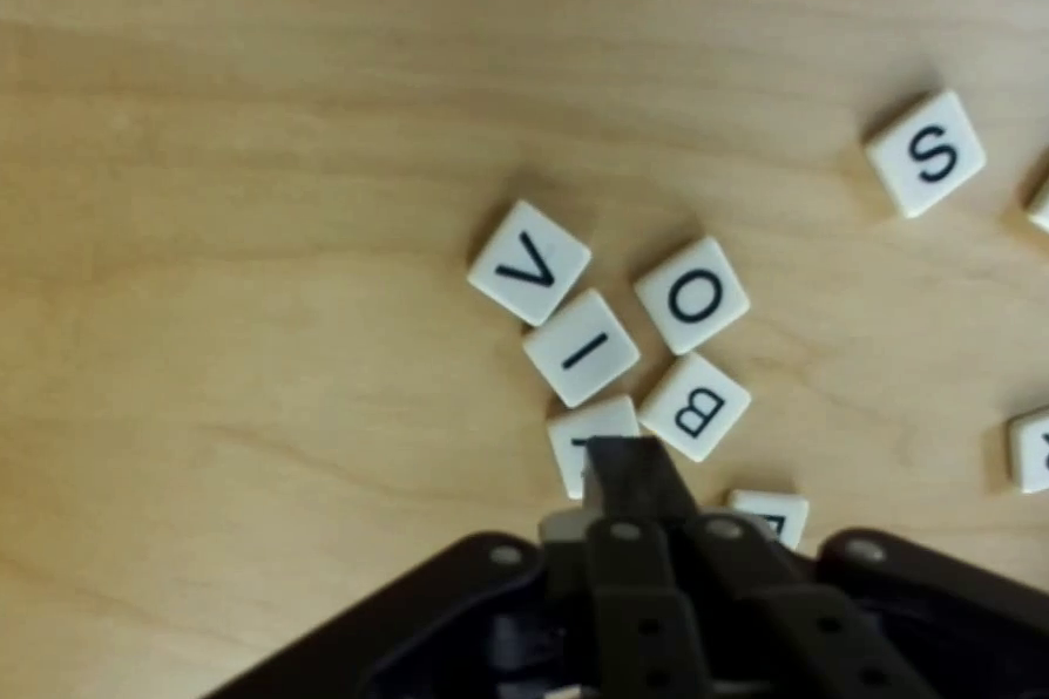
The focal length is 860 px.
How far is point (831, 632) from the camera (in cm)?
9.6
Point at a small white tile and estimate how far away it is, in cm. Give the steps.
Location: (925, 153)
Edge pixels: (882, 181), (972, 127)
Span in pixels = √((972 − 882)² + (181 − 127)²) = 105 px
Physical span ≈ 2.0 cm
Depth = focal length × physical span / span in pixels = 860 × 2.0 / 105 = 16.4 cm
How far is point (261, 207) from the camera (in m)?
0.160
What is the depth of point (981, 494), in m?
0.205
